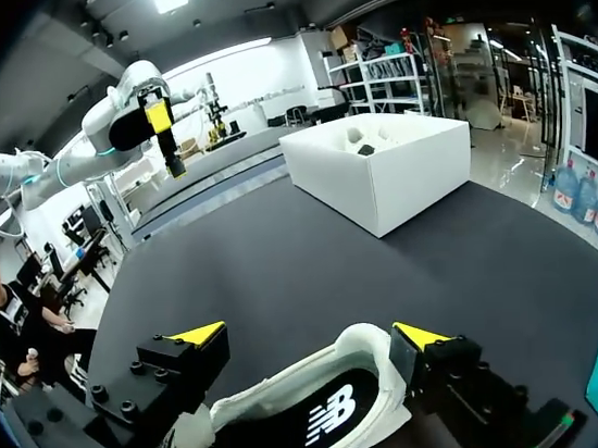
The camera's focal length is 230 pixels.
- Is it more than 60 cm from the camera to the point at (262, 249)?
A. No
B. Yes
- A
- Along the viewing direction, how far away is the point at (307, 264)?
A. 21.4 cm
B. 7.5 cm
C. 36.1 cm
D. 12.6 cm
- C
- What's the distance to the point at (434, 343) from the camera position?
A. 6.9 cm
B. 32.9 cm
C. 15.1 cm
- A
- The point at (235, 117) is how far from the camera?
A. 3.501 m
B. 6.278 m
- A
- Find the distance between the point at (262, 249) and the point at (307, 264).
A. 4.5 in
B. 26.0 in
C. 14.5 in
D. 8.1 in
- A
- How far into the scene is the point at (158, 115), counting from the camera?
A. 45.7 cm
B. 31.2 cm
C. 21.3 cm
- C
